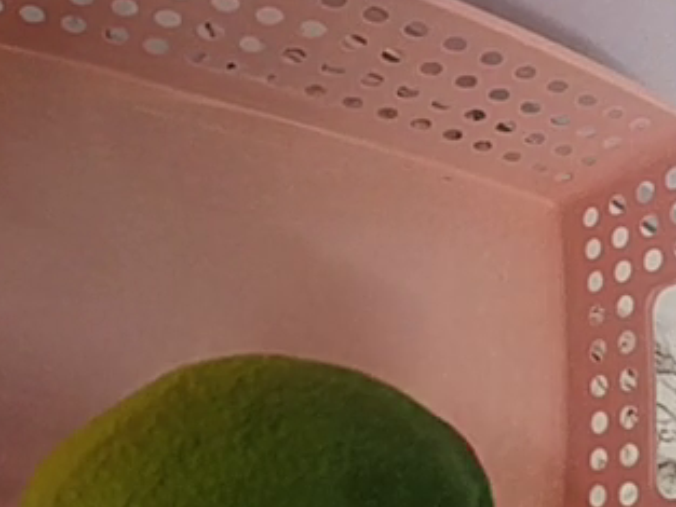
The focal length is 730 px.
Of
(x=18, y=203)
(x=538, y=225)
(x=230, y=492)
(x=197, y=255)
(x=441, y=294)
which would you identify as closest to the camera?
(x=230, y=492)

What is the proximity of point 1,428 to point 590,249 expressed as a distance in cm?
24.1

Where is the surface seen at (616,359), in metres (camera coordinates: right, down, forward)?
(0.112, 0.042, 0.278)

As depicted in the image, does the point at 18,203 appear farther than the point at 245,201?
No

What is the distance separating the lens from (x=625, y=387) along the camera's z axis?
0.886 ft

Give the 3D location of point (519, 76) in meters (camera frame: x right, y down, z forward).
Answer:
(0.065, -0.061, 0.248)

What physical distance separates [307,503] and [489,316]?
0.224 meters

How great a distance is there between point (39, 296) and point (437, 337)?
0.482 feet

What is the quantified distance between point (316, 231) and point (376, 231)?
0.026 m

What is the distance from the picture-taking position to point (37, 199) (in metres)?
0.226

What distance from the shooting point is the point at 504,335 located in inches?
11.53

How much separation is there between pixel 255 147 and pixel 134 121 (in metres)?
0.046

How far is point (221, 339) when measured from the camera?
0.241 m

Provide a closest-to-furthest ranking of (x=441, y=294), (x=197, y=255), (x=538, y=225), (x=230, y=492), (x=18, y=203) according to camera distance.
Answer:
(x=230, y=492)
(x=18, y=203)
(x=197, y=255)
(x=441, y=294)
(x=538, y=225)

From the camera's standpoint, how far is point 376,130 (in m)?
0.282

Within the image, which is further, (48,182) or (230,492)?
(48,182)

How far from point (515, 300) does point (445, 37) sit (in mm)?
120

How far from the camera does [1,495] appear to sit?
0.640ft

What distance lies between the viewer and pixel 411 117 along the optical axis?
273mm

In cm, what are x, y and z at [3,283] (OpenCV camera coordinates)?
(-10.5, 1.0, 21.4)

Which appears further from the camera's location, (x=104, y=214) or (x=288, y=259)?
(x=288, y=259)

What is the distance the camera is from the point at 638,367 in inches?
10.50

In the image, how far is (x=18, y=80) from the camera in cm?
23.4
